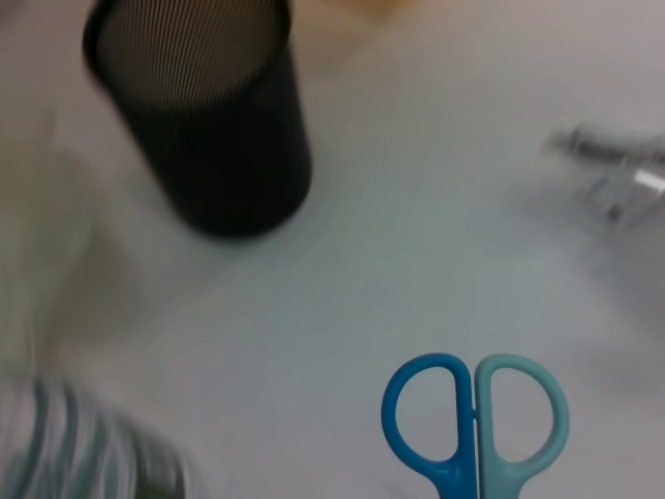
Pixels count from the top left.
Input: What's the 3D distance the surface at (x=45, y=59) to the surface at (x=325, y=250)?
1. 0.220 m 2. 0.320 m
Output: 1
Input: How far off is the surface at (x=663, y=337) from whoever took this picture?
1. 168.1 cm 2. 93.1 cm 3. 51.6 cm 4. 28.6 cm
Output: 4
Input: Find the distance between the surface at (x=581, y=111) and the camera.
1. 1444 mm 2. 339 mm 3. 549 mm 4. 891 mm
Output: 2
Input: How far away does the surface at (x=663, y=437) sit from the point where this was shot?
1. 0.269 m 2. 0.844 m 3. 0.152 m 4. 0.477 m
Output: 1
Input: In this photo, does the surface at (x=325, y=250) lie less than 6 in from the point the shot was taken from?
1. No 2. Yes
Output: 1
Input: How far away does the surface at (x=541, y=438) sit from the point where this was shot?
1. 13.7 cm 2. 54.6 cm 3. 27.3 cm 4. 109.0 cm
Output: 3
